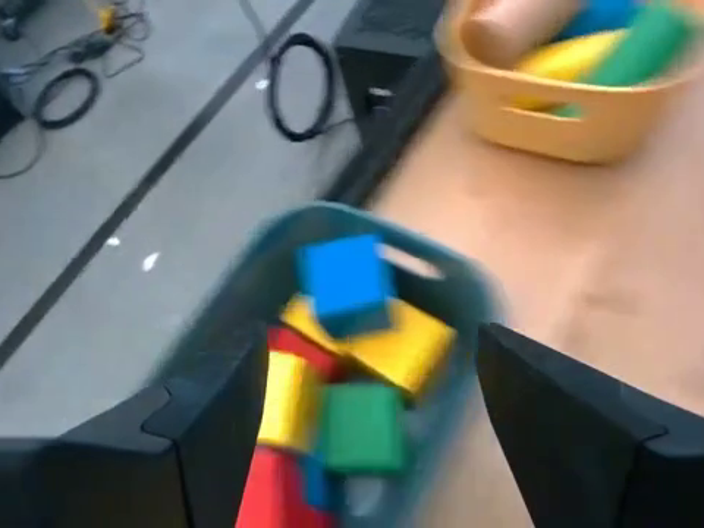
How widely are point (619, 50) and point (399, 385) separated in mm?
176

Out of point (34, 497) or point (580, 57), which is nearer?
point (34, 497)

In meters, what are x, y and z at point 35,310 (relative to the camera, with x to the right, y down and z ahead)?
(-0.901, 0.132, 1.298)

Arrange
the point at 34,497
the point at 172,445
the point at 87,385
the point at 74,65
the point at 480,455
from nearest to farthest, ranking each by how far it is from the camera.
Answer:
the point at 34,497, the point at 172,445, the point at 480,455, the point at 87,385, the point at 74,65

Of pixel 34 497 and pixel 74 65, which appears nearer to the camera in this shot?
pixel 34 497

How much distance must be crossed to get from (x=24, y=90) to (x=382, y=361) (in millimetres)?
2233

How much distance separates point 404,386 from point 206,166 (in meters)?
1.363

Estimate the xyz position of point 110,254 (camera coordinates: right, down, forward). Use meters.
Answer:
(-0.697, -0.027, 1.333)

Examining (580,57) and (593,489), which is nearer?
(593,489)

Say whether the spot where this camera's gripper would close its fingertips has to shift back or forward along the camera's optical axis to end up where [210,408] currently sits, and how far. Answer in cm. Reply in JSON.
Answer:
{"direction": "back", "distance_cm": 4.2}

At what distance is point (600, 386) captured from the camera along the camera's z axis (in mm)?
75

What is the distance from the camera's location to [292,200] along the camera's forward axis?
1277 millimetres

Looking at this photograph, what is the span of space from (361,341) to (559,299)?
3.62 inches

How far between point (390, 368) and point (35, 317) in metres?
1.439

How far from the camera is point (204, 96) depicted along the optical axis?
1574 millimetres

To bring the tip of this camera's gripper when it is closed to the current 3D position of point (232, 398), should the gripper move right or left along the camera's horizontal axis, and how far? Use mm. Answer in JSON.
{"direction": "left", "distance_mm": 25}

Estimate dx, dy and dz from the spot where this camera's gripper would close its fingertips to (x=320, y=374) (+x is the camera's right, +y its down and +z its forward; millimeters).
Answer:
(-17, 22, 70)

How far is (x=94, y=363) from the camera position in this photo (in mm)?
1178

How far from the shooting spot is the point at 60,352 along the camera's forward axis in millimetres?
1213

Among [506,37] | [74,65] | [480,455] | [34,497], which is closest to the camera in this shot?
[34,497]

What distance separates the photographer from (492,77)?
8.31 inches

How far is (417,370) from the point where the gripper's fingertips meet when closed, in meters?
0.076

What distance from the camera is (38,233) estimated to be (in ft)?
4.705

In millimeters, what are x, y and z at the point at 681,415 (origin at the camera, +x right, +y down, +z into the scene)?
(45, 21, 66)

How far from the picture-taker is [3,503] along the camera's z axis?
34mm

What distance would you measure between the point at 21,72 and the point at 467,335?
2313 millimetres

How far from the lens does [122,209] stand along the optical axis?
1409 millimetres
